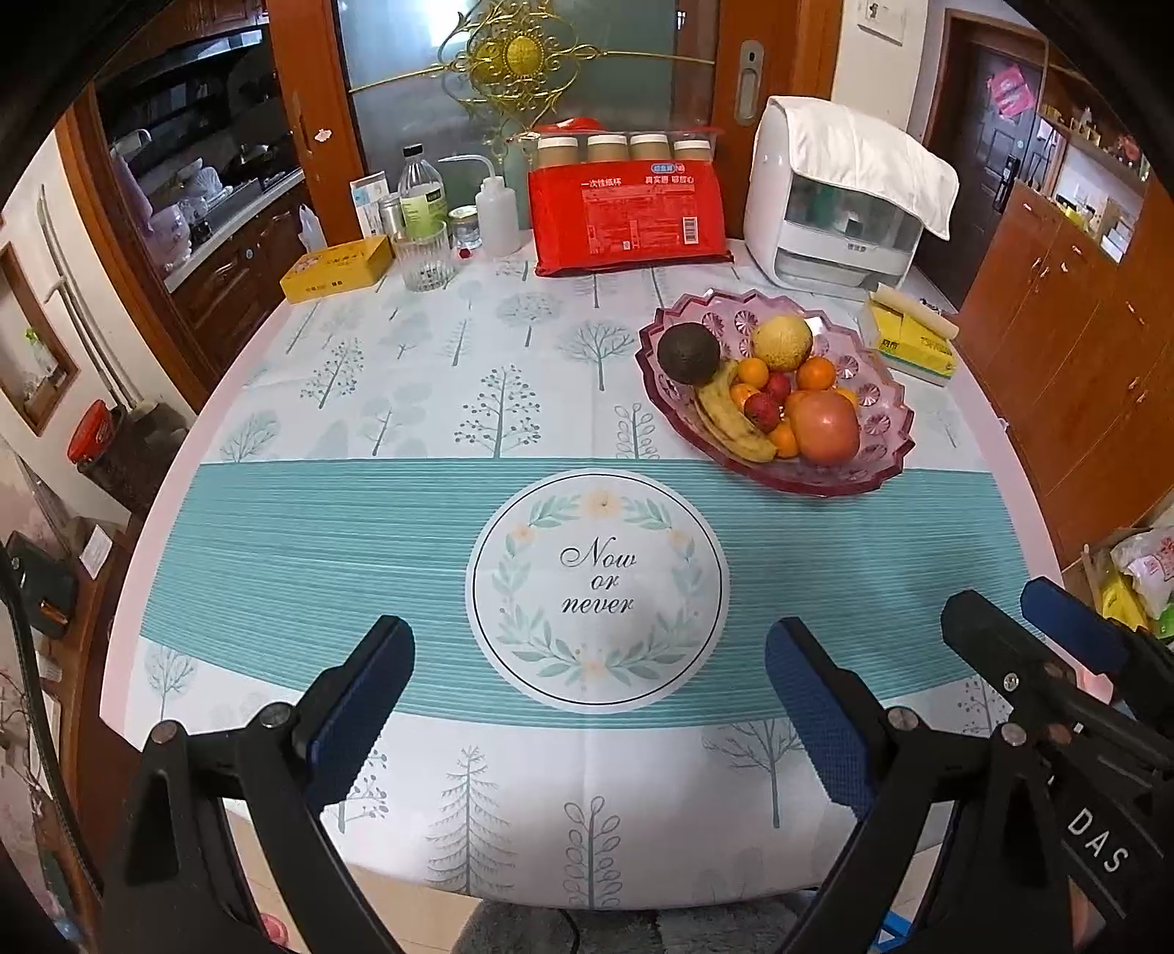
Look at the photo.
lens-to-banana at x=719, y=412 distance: 37.8 cm.
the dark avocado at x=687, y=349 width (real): 5.7 cm.
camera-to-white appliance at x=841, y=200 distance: 44.3 cm.
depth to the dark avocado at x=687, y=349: 36.0 cm.
